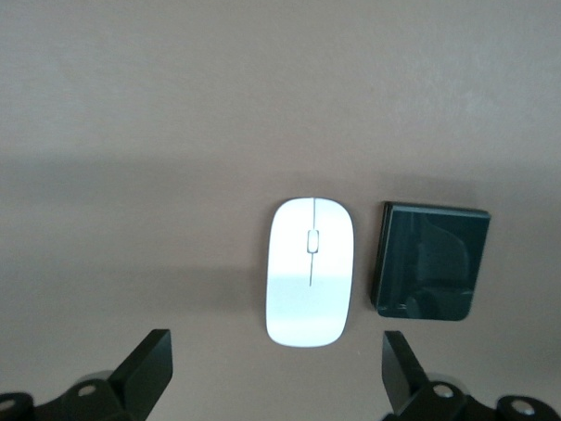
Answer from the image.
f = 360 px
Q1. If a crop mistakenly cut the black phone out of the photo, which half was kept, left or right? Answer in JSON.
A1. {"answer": "left"}

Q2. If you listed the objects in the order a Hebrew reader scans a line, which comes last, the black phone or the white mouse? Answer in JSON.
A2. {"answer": "the white mouse"}

